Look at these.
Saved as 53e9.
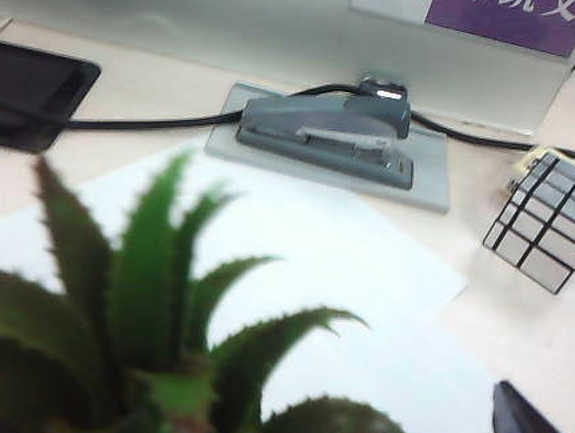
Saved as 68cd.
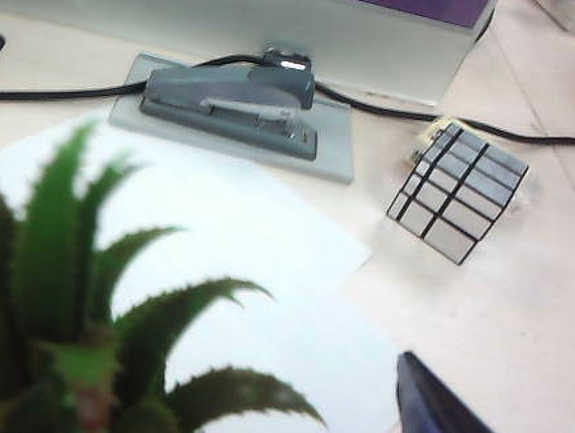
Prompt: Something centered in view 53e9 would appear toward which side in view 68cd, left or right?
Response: left

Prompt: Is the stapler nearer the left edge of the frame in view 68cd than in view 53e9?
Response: yes

